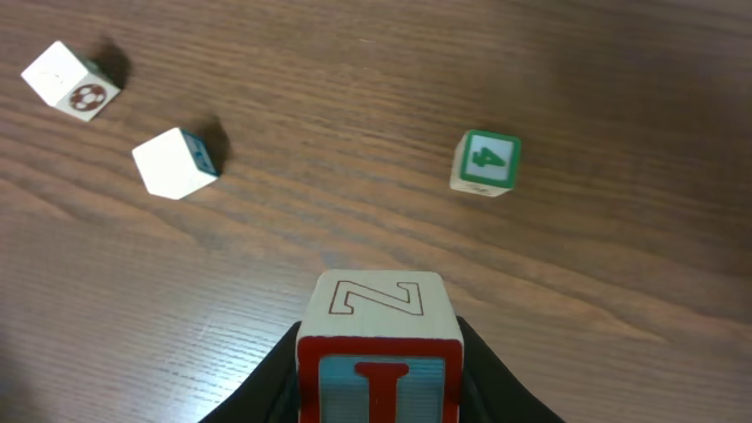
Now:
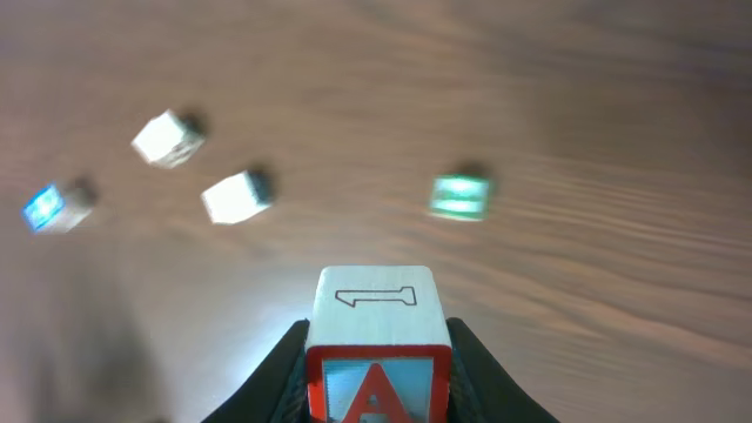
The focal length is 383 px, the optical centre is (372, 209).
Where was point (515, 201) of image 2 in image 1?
[545, 171]
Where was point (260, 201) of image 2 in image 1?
[203, 170]
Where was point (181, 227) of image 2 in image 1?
[87, 207]
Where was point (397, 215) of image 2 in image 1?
[396, 189]
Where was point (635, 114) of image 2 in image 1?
[683, 67]
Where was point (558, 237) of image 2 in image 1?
[599, 216]
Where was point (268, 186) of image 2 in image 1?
[212, 150]
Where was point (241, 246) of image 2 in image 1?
[177, 232]
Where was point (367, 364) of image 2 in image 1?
moved
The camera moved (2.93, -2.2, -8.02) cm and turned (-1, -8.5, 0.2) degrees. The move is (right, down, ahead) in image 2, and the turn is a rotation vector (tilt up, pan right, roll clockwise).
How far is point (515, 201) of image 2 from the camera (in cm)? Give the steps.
In image 1: (545, 171)
Lens distortion: small
Corrected for the turn = (545, 171) rotated by (1, 8.5, -0.2) degrees = (619, 160)
Parallax in x = 619 − 515 = 104 px
Pixels from centre = 619 − 372 = 247 px
Depth = (focal length × move right − pixels from centre × move ahead) ÷ parallax = (383 × 2.93 − 247 × (-8.02)) ÷ 104 = (1122.19 − (-1980.94)) ÷ 104 = 3103.13 ÷ 104 = 29.8 cm
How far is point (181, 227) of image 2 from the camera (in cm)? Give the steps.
In image 1: (87, 207)
Lens distortion: small
Corrected for the turn = (87, 207) rotated by (1, 8.5, -0.2) degrees = (167, 202)
Parallax in y = 202 − 227 = -25 px
Pixels from centre = 202 − 209 = -7 px
Depth = (focal length × move down − pixels from centre × move ahead) ÷ parallax = (383 × (-2.2) − (-7) × (-8.02)) ÷ (-25) = (-842.6 − 56.14) ÷ (-25) = -898.74 ÷ (-25) = 35.9 cm
